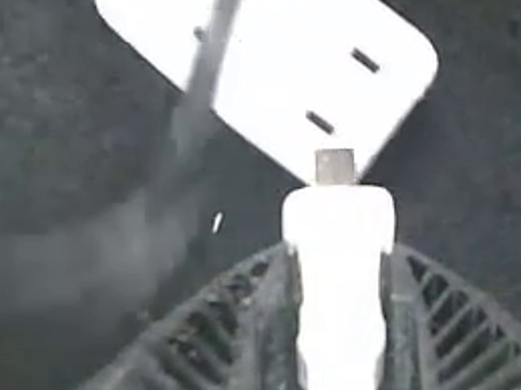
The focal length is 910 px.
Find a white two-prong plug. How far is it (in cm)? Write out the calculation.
Location: (338, 354)
Opposite edges: (296, 349), (385, 349)
Size in the image = 385 − 296 = 89 px
True size ≈ 1.2 cm
Depth = focal length × true size ÷ size in the image = 910 × 1.2 ÷ 89 = 12.3 cm
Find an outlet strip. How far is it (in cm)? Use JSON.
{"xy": [264, 41], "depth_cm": 15.0}
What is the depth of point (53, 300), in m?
0.160
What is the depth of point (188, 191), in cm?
15.9
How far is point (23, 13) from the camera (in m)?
0.160
